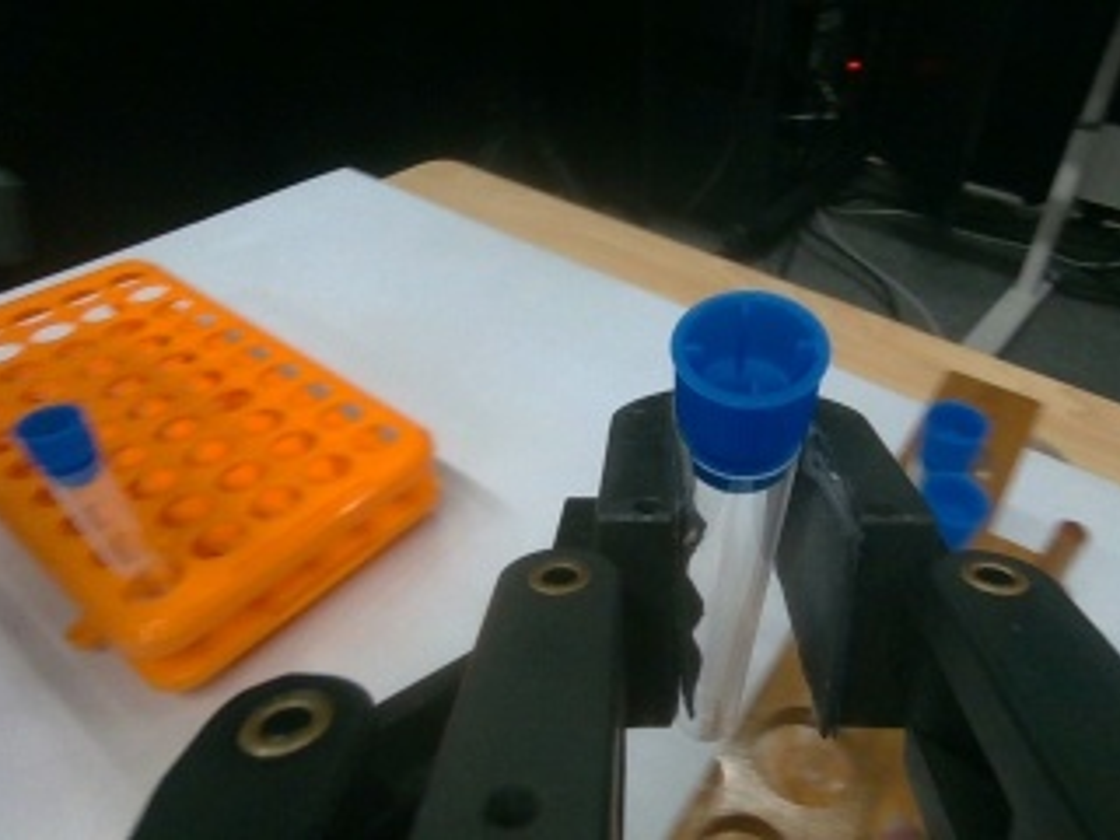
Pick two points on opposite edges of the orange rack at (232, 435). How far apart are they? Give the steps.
Physical span ≈ 12.6 cm
Edges: (27, 543), (281, 340)
Span in pixels = √((281 - 27)² + (543 - 340)²) = 325 px
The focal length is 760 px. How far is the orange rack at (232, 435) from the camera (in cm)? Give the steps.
Depth = focal length × physical span / span in pixels = 760 × 12.6 / 325 = 29.5 cm
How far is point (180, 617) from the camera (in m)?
0.240
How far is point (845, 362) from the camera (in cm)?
46.6
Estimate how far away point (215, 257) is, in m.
0.510
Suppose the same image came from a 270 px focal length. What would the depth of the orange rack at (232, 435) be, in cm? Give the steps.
Depth = focal length × physical span / span in pixels = 270 × 12.6 / 325 = 10.5 cm
